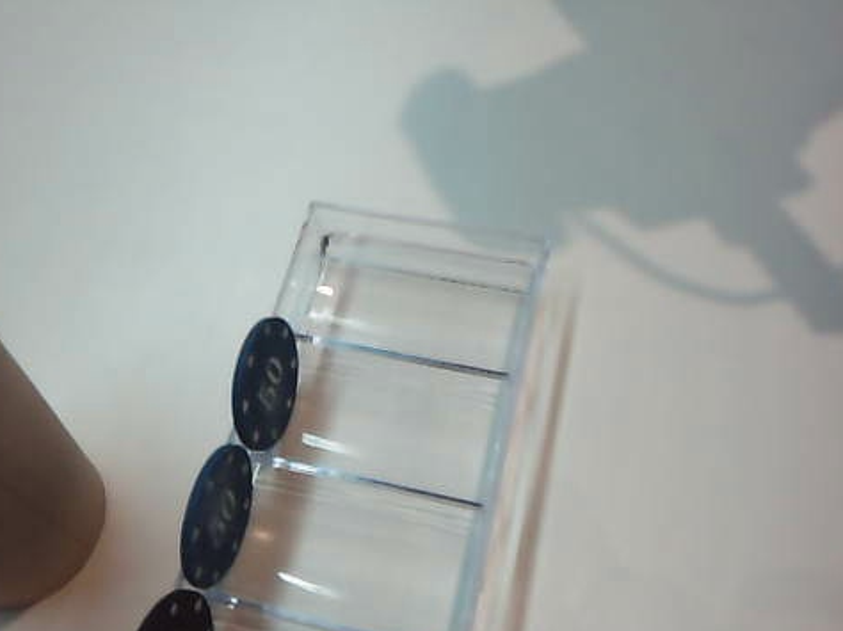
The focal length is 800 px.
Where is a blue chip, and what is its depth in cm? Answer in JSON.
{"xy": [264, 391], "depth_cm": 22.6}
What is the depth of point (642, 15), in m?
0.307
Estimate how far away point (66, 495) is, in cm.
21.1
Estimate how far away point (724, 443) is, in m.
0.232
